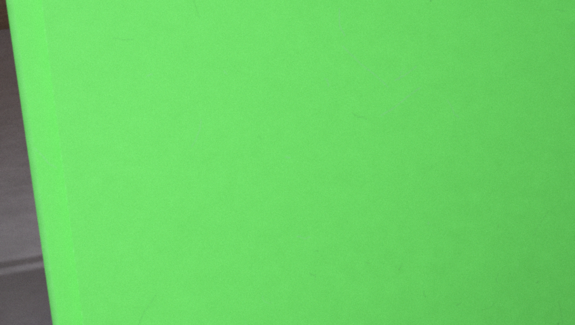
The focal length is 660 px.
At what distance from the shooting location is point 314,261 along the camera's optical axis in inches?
9.92

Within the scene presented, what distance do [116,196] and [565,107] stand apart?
19.1 centimetres

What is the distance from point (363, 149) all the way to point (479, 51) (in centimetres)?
6.1

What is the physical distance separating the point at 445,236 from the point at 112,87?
5.86 inches

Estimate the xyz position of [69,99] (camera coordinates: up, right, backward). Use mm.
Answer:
(19, -67, -201)

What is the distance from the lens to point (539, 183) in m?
0.288

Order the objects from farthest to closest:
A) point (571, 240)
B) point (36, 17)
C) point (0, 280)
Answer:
point (0, 280)
point (571, 240)
point (36, 17)

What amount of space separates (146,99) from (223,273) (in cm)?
7.0

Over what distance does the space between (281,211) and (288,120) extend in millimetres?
34

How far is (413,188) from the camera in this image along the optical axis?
0.262m

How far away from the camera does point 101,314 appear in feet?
0.733

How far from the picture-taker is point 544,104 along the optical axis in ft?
0.909

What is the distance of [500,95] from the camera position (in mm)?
267

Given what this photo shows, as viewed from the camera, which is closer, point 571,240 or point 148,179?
point 148,179

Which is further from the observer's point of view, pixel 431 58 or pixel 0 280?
pixel 0 280

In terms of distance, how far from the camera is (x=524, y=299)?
0.303m

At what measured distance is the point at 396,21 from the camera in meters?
0.239

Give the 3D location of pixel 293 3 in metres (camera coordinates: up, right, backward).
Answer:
(0.054, 0.002, -0.222)

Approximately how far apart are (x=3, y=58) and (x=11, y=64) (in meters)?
0.208

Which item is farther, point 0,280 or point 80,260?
point 0,280

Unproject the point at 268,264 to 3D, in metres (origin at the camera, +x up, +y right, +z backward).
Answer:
(-0.038, -0.007, -0.244)

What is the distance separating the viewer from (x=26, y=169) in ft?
3.776

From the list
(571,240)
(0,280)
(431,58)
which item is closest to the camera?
(431,58)
